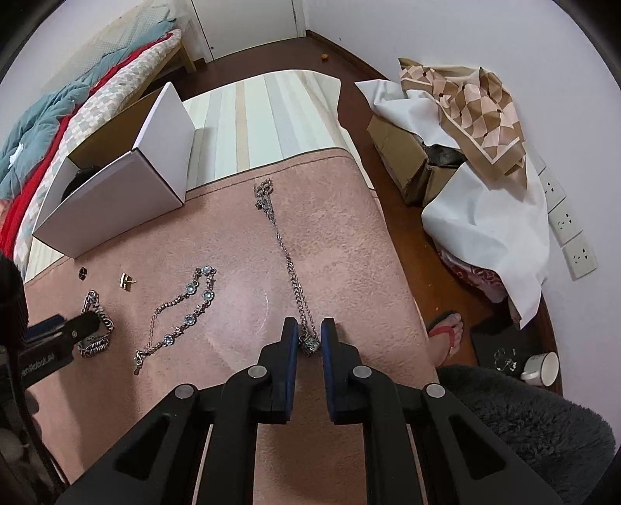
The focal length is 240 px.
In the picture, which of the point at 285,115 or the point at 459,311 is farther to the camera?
the point at 459,311

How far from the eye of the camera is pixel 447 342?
18.23 inches

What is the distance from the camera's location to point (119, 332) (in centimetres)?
14.1

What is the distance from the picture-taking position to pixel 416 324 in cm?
12.7

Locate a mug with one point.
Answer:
(542, 367)

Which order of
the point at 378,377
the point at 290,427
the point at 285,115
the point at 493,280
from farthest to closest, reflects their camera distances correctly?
the point at 493,280 → the point at 285,115 → the point at 290,427 → the point at 378,377

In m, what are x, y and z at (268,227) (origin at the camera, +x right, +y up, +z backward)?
(-0.027, 0.025, -0.159)

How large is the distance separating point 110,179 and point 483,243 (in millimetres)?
595

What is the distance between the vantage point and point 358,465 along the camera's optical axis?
0.098m

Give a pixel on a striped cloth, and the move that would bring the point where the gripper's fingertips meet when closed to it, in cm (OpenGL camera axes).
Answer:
[264,124], offset (-4.5, 17.4, -7.6)

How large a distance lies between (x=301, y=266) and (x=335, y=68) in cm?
148.1

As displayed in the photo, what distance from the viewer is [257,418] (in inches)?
2.41

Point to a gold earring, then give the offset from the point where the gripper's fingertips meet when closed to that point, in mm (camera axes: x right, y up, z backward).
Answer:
(126,281), offset (-152, 22, -26)

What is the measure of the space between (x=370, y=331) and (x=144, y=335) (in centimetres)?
15.5

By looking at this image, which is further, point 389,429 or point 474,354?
point 474,354

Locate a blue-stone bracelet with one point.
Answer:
(186, 307)

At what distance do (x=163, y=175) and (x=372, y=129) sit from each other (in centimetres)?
69.4

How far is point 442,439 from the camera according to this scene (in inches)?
1.61

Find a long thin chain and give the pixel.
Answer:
(287, 256)

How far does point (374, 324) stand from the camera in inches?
5.08

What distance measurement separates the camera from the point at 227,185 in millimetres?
179

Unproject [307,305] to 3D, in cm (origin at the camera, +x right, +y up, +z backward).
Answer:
(-0.1, -2.4, -13.7)
